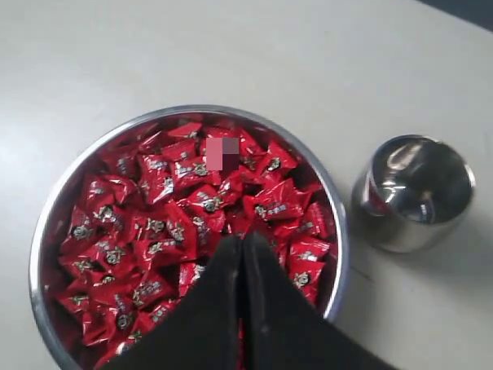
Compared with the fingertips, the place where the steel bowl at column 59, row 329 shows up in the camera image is lower.
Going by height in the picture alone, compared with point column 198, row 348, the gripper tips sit higher.
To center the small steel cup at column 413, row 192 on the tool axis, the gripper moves 13.9cm to the right and 6.9cm down.
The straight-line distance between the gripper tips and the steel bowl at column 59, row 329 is 22.0cm.
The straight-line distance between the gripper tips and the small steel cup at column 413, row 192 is 24.7cm.
